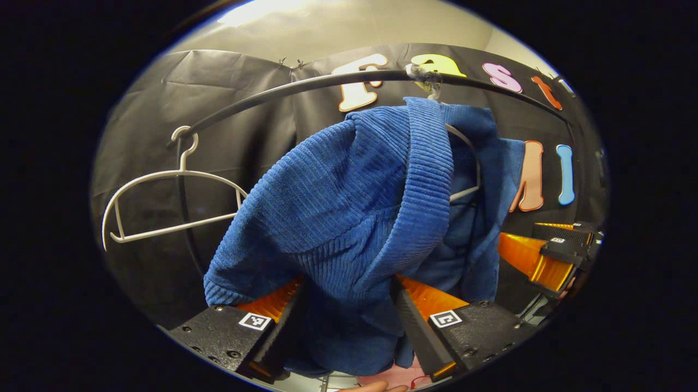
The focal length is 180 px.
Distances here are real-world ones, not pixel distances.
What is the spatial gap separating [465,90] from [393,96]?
295mm

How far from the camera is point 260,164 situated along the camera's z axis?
0.554 meters

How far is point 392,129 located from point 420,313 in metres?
0.116

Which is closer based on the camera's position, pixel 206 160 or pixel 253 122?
pixel 206 160

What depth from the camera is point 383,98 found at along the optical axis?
0.534 metres

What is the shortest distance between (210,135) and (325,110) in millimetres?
464

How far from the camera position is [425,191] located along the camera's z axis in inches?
3.25

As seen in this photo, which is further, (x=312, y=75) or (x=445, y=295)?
(x=312, y=75)

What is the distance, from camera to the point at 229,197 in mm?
436

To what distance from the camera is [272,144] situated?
0.593 metres

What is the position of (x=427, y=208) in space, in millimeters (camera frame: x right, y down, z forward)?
(40, 5, 82)

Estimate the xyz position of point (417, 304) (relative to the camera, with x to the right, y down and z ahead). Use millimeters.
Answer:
(38, 66, 74)

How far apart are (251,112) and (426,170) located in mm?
699

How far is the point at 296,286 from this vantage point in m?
0.102

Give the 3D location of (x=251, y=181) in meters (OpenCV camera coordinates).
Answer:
(-0.330, -0.070, 0.520)

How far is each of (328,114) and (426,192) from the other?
687 millimetres

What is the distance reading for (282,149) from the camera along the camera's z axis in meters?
0.622

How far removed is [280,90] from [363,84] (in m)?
0.560

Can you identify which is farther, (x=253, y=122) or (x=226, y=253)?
(x=253, y=122)

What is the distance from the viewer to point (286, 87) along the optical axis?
150 mm

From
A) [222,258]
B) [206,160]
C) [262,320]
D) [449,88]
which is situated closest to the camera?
[262,320]

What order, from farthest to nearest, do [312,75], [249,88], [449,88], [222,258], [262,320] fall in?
[312,75] > [249,88] > [449,88] > [222,258] > [262,320]

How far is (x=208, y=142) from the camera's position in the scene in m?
0.383
